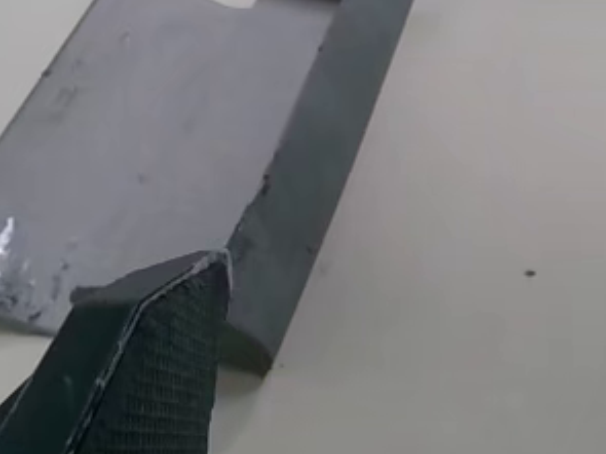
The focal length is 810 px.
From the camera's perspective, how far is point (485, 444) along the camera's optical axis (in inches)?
7.71

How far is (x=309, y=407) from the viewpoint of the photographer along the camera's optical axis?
0.217 meters

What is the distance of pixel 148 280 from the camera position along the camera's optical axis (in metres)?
0.091

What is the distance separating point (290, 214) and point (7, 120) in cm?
15.5

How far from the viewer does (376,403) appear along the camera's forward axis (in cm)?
21.1

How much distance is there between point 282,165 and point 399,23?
86 mm

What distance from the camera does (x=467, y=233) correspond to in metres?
0.234

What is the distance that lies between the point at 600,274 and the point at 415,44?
0.117 metres

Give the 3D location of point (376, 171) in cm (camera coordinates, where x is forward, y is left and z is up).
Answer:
(26.0, -2.4, 1.8)

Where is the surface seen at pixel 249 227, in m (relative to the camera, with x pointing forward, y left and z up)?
(0.217, 0.013, 0.000)

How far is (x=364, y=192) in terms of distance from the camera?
256 mm

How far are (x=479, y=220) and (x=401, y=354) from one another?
48mm

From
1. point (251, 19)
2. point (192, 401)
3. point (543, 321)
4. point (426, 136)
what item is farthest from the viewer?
point (251, 19)

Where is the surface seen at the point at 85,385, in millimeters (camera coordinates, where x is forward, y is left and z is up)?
(70, 18, -13)

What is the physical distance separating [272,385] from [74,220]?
10.3cm

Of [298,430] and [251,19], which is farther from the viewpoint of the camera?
[251,19]

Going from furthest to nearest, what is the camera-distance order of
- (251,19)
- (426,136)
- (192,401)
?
(251,19) → (426,136) → (192,401)

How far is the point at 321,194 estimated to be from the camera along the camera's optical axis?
0.805 feet

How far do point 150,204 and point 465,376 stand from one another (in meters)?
0.126

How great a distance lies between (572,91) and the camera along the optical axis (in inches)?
10.05

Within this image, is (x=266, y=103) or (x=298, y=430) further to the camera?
(x=266, y=103)

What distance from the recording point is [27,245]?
28.6 centimetres

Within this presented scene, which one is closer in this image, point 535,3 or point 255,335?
point 255,335
